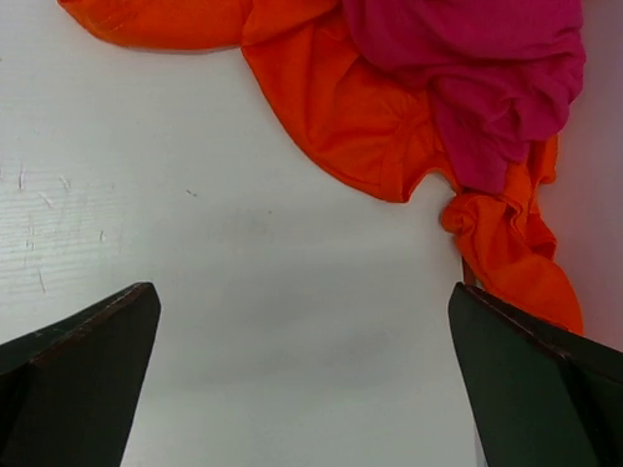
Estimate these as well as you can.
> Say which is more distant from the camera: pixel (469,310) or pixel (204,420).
pixel (204,420)
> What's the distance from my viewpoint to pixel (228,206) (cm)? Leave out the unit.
28.8
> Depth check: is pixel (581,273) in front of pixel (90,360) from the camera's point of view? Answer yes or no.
No.
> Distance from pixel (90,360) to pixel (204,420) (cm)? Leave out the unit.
19.4
